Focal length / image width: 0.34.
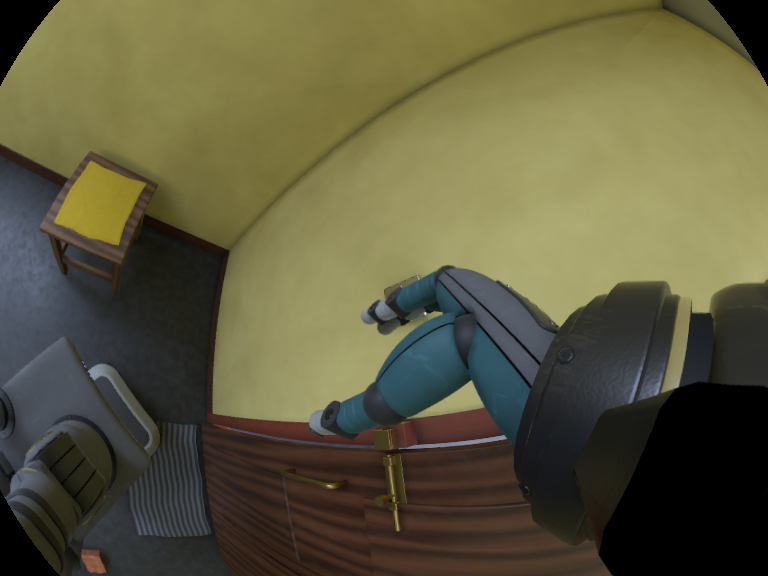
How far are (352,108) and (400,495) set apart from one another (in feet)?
3.565

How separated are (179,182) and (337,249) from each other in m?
0.922

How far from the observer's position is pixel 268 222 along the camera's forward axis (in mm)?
1104

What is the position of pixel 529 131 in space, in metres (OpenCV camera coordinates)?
(0.316, -0.340, 0.436)

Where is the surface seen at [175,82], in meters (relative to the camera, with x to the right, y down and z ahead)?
(-0.718, -0.707, 0.488)

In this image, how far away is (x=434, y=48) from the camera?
0.580 metres

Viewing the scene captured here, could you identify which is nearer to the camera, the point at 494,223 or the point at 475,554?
the point at 475,554

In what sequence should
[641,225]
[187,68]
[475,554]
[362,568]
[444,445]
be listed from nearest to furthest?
[475,554] → [641,225] → [362,568] → [187,68] → [444,445]

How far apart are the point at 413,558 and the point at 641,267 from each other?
1.955 feet

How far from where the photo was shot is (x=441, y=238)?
1.651 feet

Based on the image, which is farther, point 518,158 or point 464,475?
point 518,158

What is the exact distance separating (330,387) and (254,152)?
922 mm

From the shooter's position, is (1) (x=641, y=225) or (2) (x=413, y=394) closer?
(2) (x=413, y=394)

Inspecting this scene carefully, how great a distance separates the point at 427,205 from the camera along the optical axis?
551mm

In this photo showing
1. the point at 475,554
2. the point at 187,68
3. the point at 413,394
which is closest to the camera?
the point at 413,394

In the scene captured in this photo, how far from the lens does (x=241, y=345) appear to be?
92.4 centimetres

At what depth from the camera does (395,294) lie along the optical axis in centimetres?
14.9

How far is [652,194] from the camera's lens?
0.253 m

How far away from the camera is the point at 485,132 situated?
0.508m

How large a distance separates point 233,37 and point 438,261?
912 mm

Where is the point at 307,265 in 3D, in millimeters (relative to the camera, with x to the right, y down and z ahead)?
(-232, -68, 769)

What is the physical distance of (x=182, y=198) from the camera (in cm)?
96.5
